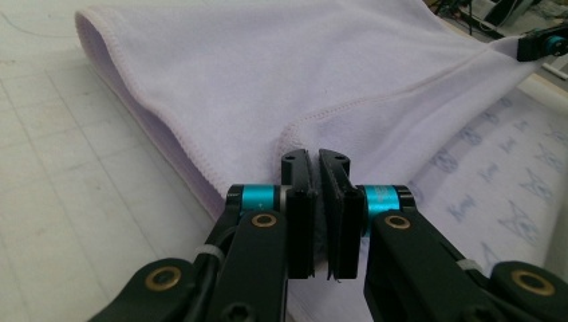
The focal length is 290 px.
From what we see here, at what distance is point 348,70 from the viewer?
0.221m

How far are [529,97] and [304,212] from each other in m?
0.381

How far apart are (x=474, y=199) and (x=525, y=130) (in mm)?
142

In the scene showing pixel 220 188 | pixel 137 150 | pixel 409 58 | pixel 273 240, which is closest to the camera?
pixel 273 240

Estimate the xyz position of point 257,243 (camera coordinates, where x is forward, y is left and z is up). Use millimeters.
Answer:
(62, 6, -18)

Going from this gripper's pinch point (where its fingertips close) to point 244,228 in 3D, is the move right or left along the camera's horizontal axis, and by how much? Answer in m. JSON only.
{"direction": "left", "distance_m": 0.019}

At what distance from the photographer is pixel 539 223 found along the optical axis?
0.189m

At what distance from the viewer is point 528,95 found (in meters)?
0.332

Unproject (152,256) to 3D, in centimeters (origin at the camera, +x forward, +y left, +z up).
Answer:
(11.4, 5.2, -3.8)

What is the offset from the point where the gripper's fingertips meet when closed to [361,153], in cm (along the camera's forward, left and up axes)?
(4.7, -3.3, 1.1)

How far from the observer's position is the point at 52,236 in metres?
0.109

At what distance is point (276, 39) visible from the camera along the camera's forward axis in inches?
8.59

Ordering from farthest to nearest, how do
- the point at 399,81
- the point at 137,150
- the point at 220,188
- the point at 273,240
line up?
the point at 399,81, the point at 137,150, the point at 220,188, the point at 273,240

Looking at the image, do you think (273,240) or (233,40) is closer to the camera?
(273,240)

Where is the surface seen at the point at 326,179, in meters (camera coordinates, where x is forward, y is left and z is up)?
(0.091, -0.013, -0.006)

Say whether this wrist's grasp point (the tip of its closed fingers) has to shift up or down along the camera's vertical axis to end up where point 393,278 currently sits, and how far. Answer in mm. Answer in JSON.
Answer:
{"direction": "down", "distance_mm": 17}

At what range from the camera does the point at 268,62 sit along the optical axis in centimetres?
20.1

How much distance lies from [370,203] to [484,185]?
0.164 metres

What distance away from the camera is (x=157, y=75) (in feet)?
0.524

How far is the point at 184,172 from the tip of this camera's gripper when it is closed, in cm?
5.6

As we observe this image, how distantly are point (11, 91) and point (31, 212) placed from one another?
0.076m

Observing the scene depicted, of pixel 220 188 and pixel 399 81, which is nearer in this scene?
pixel 220 188

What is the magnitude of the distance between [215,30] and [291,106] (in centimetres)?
7.7

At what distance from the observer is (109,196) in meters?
0.125

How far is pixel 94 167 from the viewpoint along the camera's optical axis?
0.434 feet

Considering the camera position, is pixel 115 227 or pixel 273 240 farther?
pixel 115 227
